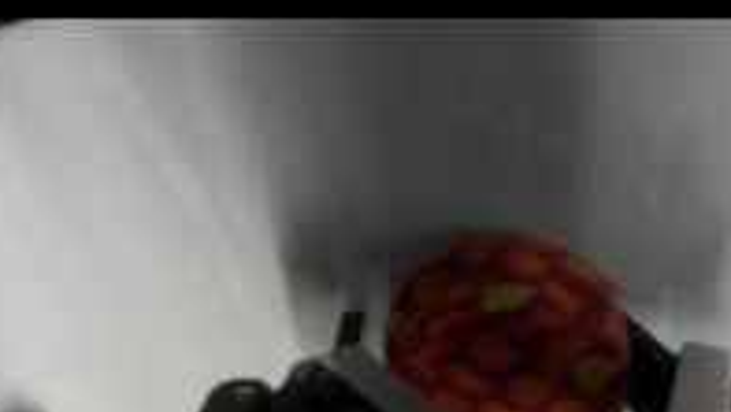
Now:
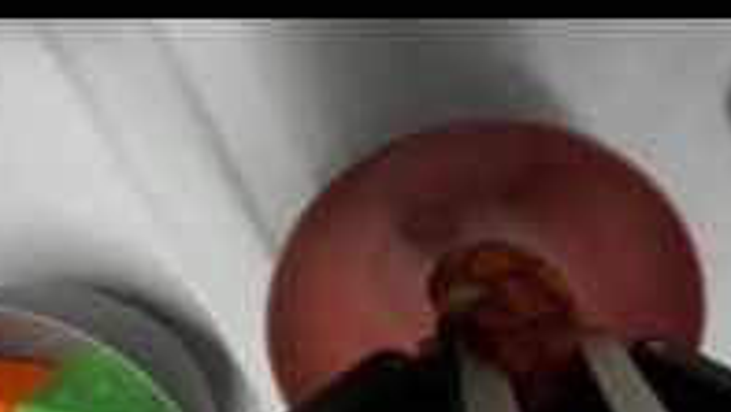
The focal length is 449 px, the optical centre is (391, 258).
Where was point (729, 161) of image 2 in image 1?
out of view
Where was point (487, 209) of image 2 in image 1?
out of view
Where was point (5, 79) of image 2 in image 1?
out of view
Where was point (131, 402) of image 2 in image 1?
out of view
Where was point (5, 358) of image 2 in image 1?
out of view
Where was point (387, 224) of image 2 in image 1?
out of view
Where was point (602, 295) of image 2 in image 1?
out of view
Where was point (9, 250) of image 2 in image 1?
out of view
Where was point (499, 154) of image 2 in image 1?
out of view
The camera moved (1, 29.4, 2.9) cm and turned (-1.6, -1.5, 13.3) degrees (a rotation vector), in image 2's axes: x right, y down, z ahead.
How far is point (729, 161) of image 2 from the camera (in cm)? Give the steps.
Same point in image 1: out of view, so can't triangulate
Depth ≈ 21.5 cm
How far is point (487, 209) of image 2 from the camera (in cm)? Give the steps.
Same point in image 1: out of view, so can't triangulate
Depth ≈ 22.2 cm
